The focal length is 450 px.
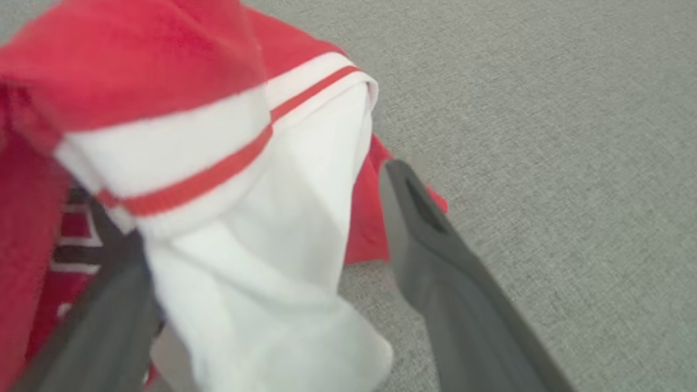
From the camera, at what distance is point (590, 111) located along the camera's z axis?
0.299m

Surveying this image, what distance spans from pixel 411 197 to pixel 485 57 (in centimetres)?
24.3

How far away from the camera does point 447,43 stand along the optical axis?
314 mm

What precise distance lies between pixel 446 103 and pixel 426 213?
0.635 feet

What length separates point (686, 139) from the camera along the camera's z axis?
0.300m

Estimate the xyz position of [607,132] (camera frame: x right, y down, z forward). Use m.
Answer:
(0.147, -0.036, 0.289)

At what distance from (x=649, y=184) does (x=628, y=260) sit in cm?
5.7

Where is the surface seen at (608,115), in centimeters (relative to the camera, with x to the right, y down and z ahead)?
(15.4, -4.8, 30.0)

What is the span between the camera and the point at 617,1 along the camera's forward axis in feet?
1.281

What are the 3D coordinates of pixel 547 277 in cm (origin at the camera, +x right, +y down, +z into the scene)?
(8.9, 3.7, 22.2)

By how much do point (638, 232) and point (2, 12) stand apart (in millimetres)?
408

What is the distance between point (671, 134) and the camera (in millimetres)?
301

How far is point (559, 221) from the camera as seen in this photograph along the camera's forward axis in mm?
242

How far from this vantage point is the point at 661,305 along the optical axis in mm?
228

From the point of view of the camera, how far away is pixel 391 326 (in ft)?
0.626

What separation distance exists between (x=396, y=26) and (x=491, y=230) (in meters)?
0.160

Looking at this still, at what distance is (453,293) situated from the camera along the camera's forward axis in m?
0.080
